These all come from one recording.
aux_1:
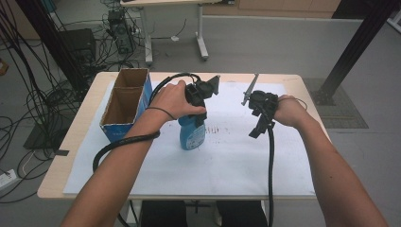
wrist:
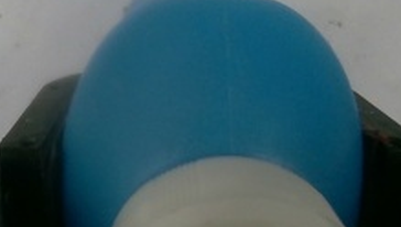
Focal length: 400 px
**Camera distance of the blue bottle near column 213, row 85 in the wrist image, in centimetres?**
7.2 centimetres.

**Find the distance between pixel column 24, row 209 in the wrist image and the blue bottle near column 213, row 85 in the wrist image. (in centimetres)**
4.2 centimetres.

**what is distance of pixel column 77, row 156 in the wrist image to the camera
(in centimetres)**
7.6 centimetres.

